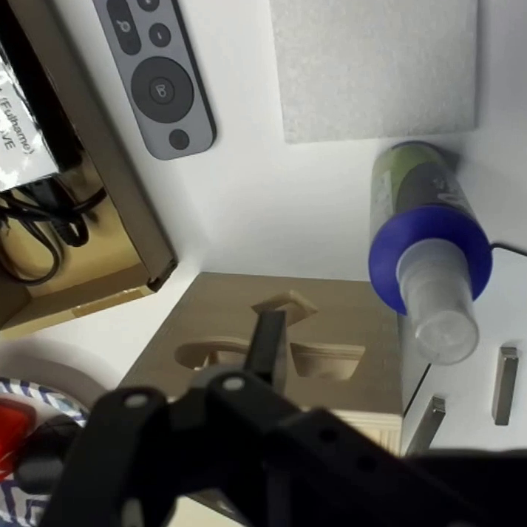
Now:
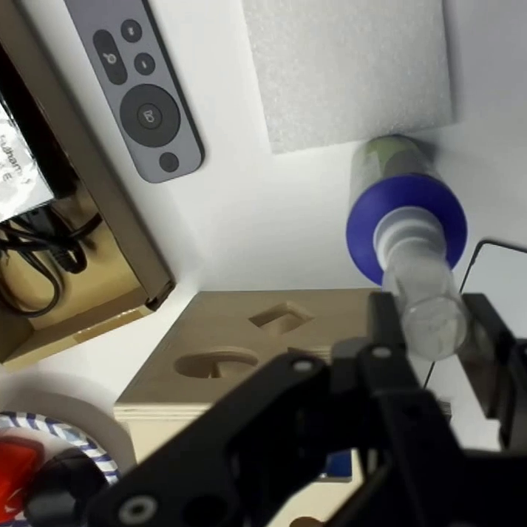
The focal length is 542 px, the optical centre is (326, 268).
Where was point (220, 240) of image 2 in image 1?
[226, 222]
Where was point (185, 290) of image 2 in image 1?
[188, 269]
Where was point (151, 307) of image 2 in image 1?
[152, 288]
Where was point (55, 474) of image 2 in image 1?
[46, 441]
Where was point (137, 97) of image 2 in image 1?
[150, 70]
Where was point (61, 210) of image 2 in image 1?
[66, 181]
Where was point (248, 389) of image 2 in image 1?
on the gripper
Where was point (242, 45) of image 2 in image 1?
[263, 23]
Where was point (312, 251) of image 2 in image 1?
[319, 241]
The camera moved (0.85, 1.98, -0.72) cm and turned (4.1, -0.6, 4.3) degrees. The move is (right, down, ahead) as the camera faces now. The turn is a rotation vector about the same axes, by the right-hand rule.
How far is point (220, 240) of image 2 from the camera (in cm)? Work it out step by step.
In image 1: (226, 222)
Lens distortion: small
With the camera's turn undone = (226, 222) rotated by (-4.1, 0.6, -4.3) degrees = (230, 268)
Parallax in y = 268 - 240 = 28 px
Pixels from centre = 268 - 268 = 0 px
Depth = (focal length * move down - pixels from centre * move ahead) / parallax = (542 * 1.98 - 0 * (-0.72)) / 28 = (1073.16 - 0) / 28 = 1073.16 / 28 = 38.3 cm
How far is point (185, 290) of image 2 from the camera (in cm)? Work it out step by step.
In image 1: (188, 269)
Lens distortion: small
With the camera's turn undone = (188, 269) rotated by (-4.1, 0.6, -4.3) degrees = (195, 318)
Parallax in y = 318 - 290 = 28 px
Pixels from centre = 318 - 268 = 50 px
Depth = (focal length * move down - pixels from centre * move ahead) / parallax = (542 * 1.98 - 50 * (-0.72)) / 28 = (1073.16 - (-36)) / 28 = 1109.16 / 28 = 39.6 cm
